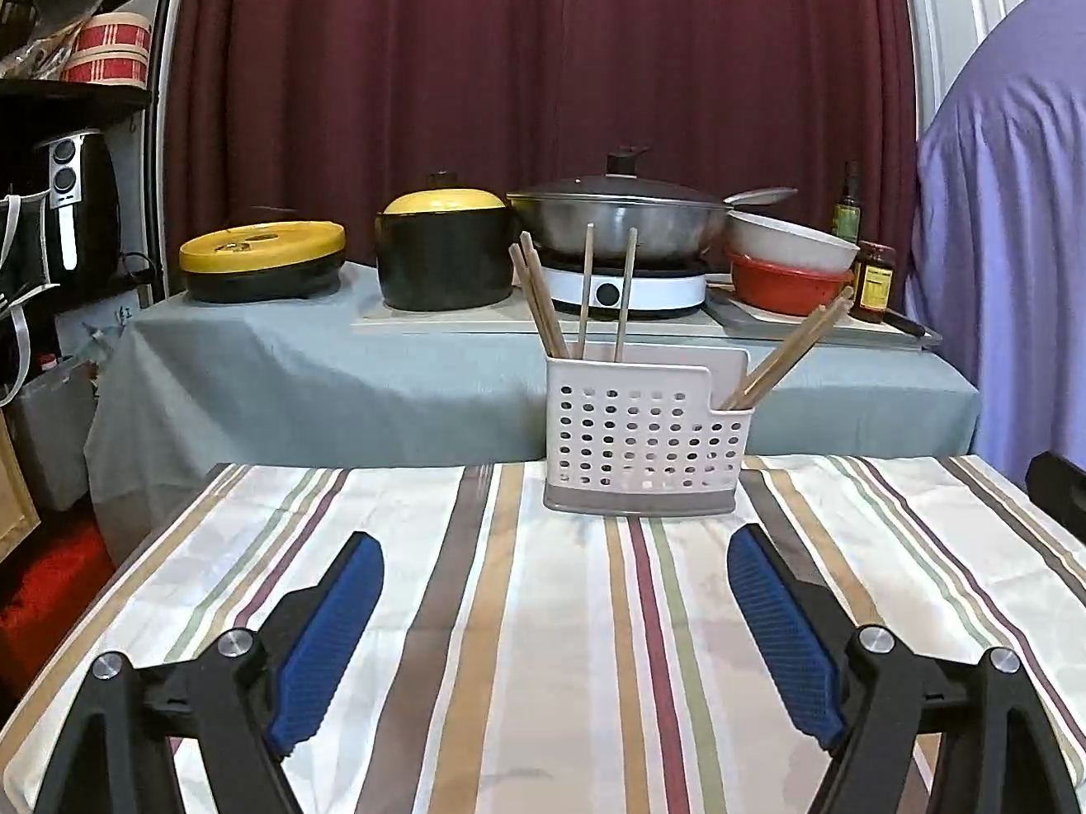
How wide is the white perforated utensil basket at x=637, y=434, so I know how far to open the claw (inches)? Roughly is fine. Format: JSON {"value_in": 7}
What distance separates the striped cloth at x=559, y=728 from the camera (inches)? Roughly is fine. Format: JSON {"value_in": 10}
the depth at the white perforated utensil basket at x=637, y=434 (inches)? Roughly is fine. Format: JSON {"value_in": 17}
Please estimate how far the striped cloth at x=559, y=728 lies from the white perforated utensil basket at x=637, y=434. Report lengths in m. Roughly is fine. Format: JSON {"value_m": 0.25}
